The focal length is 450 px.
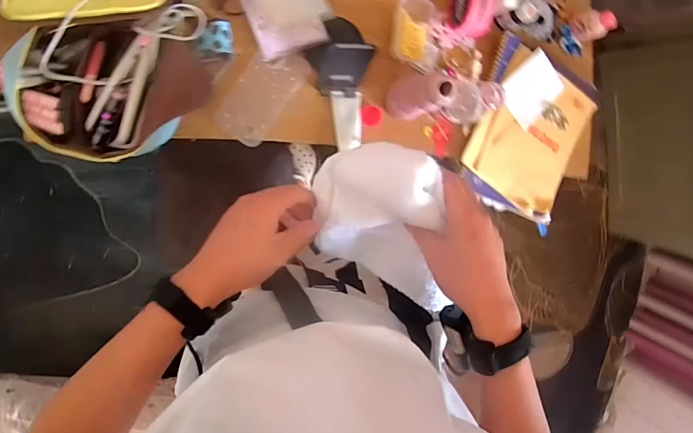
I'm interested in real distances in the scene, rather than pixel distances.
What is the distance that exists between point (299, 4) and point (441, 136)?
0.303m

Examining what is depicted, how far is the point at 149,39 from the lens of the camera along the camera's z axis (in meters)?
0.479

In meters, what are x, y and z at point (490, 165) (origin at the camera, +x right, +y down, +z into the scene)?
(0.240, -0.089, 0.719)

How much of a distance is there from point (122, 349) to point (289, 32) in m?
0.481

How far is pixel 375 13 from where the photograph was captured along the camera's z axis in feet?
2.078

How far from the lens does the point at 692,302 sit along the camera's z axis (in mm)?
1449

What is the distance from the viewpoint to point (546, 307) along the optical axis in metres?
1.743

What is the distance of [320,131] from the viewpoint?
648 mm

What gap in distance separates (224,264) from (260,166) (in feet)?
1.634

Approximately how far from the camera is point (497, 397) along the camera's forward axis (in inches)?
15.00

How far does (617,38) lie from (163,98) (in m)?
1.737

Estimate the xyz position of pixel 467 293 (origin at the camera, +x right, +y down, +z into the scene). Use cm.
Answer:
(11.4, 7.0, 40.3)

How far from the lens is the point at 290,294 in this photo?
1.551ft

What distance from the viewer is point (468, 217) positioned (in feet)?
1.326

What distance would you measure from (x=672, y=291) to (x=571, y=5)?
1.484 metres

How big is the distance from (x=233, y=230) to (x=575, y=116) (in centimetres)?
67.6

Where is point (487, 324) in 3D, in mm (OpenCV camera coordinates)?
(130, 95, 386)

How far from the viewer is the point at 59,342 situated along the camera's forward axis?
1205mm
